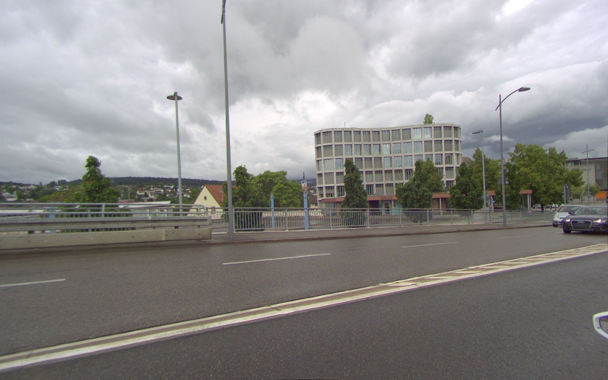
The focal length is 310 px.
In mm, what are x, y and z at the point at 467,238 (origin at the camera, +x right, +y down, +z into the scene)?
(6136, 1707, 11863)

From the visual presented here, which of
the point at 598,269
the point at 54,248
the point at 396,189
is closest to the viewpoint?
the point at 598,269

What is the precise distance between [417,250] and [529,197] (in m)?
52.5

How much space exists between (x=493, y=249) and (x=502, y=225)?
1255 cm

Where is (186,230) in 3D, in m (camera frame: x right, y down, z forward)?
(-3.84, 1.18, 9.99)

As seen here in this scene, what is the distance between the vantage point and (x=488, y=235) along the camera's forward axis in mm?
13636

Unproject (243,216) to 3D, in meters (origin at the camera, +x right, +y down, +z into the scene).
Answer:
(-2.75, 1.02, 13.62)

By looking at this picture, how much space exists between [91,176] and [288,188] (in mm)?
46774

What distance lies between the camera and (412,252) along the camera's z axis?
28.4 feet

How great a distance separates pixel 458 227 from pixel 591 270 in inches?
445

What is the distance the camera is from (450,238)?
1220cm

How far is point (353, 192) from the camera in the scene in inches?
694

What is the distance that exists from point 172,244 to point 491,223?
755 inches

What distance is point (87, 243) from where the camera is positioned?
8.70 meters

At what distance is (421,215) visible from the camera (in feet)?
67.2

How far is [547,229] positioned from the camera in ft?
56.8

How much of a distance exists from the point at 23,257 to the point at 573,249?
14512mm

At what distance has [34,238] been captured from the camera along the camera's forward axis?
8109 millimetres

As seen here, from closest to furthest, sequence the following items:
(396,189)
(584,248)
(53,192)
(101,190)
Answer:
(584,248) → (101,190) → (396,189) → (53,192)

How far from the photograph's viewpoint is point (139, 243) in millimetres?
9148

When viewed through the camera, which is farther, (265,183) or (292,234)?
(265,183)

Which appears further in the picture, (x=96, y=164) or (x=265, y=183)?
(x=265, y=183)

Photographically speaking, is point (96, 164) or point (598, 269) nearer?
point (598, 269)
